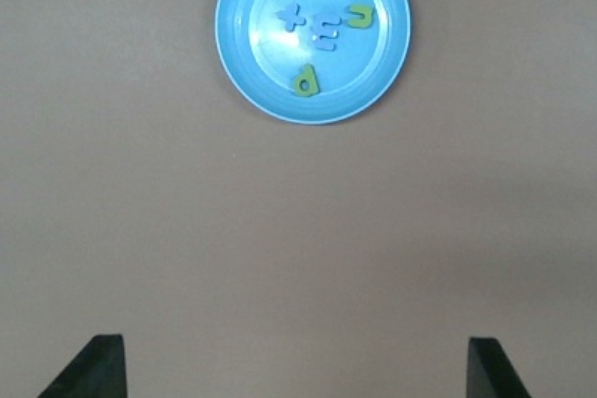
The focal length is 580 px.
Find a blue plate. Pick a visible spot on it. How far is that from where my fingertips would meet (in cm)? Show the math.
Where the fingertips would meet: pixel (296, 369), depth ≈ 16.4 cm
Blue plate: pixel (313, 17), depth ≈ 60.8 cm
Ahead = object depth − fingertip depth = 60.8 − 16.4 = 44.4 cm
Right of the fingertips ≈ -1.0 cm
Down from the fingertips ≈ -20.1 cm
Total distance = √(ahead² + right² + down²) = √(44.4² + (-1.0)² + (-20.1)²) = 48.7 cm
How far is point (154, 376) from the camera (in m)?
0.65
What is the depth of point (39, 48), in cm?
62.3
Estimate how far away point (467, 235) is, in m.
0.63
